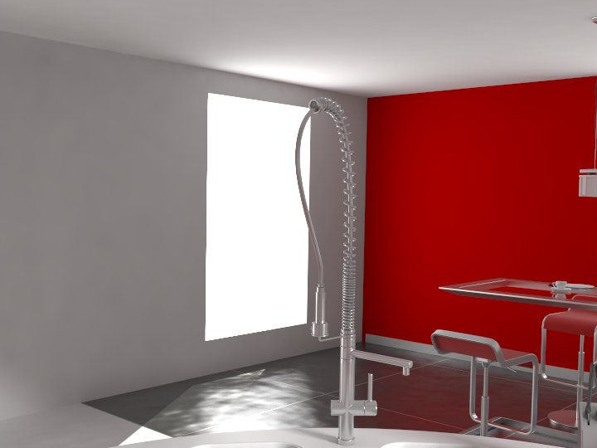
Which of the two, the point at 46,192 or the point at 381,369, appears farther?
the point at 381,369

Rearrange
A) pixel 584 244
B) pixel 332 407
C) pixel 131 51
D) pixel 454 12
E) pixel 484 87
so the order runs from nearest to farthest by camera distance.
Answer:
pixel 332 407, pixel 454 12, pixel 131 51, pixel 584 244, pixel 484 87

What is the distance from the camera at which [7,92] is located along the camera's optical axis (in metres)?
4.91

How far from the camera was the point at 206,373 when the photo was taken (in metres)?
6.29

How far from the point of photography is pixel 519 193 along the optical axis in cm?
667

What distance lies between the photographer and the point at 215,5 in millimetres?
4116

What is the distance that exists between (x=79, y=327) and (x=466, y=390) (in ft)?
10.1

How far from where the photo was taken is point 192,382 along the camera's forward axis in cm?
603

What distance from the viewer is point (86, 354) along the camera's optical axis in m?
5.42

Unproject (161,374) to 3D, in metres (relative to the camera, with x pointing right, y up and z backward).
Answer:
(-1.11, -1.22, -5.93)

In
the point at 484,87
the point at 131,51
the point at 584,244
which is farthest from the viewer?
the point at 484,87

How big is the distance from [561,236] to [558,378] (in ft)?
4.06

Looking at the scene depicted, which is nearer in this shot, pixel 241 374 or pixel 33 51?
pixel 33 51

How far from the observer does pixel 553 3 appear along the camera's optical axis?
156 inches

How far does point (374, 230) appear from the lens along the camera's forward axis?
7.77m

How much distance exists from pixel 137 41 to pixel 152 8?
3.19 feet

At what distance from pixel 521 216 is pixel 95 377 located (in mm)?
3918

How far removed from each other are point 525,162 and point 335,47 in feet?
7.77

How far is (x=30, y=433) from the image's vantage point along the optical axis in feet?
15.4

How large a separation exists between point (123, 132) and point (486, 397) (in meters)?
3.29

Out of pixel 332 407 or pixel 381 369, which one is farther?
pixel 381 369

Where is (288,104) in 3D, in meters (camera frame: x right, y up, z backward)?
(-0.10, 1.12, -6.91)

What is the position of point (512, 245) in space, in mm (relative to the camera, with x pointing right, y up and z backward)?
(1952, -194, -6720)
